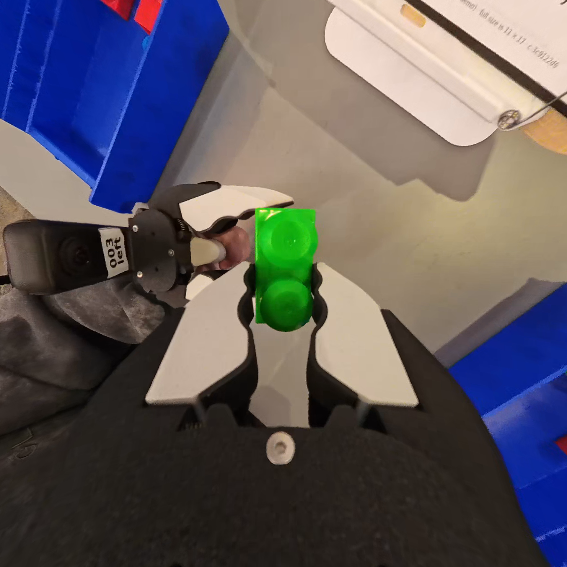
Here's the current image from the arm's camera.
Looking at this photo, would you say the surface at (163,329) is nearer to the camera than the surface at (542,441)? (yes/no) yes
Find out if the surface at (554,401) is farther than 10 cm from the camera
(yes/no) yes
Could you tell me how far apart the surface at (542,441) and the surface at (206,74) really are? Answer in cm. The actual distance between the surface at (542,441) and the surface at (206,74) is close to 66 cm.
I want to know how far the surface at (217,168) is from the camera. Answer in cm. The surface at (217,168) lies at roughly 35 cm from the camera.
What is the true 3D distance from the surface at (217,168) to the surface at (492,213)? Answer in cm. Going straight from the surface at (217,168) to the surface at (492,213) covers 36 cm.
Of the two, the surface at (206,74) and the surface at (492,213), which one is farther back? Comparing how far the surface at (206,74) and the surface at (492,213) are from the camera, the farther is the surface at (206,74).
